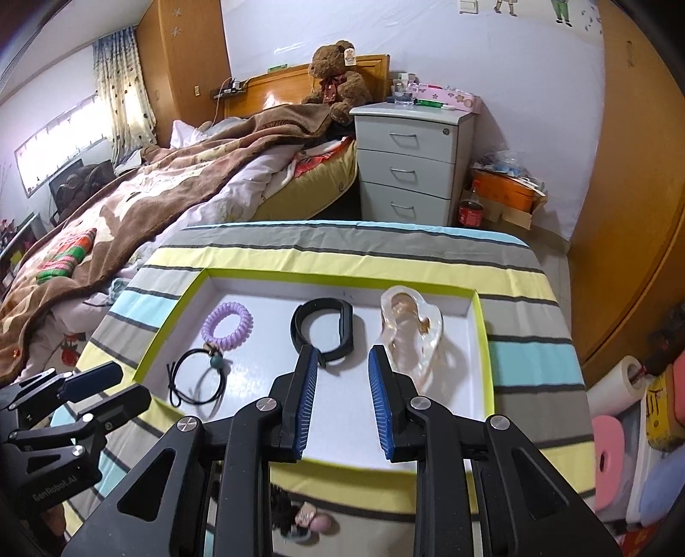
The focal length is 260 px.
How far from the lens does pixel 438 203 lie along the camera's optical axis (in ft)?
2.96

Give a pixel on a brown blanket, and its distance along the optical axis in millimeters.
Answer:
(141, 206), 627 millimeters

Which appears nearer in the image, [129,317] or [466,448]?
[466,448]

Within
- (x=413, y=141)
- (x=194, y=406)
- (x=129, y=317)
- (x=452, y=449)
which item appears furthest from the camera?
(x=413, y=141)

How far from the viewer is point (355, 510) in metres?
0.13

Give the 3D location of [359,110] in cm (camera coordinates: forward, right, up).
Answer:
(80.3, 6.9, 64.5)

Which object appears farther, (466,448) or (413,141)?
(413,141)

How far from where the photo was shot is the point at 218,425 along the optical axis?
7.0 centimetres

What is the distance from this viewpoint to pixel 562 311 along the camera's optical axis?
2.550 ft

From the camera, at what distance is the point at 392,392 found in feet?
0.27

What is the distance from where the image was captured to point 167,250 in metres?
0.37

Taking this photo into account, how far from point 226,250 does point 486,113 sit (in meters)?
1.25

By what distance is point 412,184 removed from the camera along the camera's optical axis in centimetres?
90.8

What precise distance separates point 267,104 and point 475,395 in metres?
1.98

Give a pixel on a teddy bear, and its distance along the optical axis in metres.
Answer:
[336, 82], 0.898 metres

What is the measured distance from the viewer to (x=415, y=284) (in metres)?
0.22

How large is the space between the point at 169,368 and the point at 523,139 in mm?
1419

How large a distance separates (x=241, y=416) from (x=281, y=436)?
0.01 metres

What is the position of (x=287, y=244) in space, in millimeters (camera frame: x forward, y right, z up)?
(334, -70, 56)
